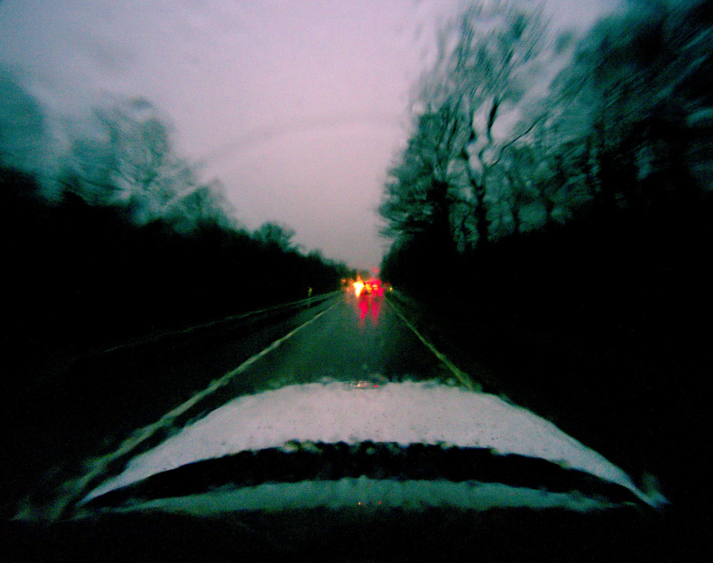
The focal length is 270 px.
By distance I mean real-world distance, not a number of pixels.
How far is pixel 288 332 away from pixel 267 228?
35382mm

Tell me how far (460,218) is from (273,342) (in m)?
18.3

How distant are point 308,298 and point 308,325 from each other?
2093 cm

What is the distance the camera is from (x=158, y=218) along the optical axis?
17.0 metres

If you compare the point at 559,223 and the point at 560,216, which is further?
the point at 560,216

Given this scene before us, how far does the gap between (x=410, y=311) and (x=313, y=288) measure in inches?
741

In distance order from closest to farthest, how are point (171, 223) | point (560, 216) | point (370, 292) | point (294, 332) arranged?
point (294, 332)
point (560, 216)
point (171, 223)
point (370, 292)

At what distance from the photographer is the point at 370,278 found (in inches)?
979

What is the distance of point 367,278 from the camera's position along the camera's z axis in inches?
980

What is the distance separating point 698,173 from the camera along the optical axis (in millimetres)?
5979

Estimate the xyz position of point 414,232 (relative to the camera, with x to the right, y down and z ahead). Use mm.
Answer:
(6300, -5598, 31982)

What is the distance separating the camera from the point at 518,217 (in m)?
12.9

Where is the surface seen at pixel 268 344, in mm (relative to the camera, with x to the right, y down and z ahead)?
(-2246, 1539, 6432)

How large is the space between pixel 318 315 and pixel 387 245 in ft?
72.1

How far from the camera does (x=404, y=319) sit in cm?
1081

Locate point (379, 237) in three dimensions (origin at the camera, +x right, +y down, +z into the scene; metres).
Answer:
(2.24, -5.20, 33.04)

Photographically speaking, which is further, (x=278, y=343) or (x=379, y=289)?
(x=379, y=289)

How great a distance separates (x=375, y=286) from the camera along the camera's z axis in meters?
24.7

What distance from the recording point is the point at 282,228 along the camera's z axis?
128 feet

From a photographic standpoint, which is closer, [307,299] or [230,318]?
[230,318]

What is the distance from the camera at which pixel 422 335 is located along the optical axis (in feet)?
24.2

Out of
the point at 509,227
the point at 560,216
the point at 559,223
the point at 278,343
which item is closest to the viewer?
the point at 278,343

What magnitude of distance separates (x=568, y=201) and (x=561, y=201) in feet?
1.58
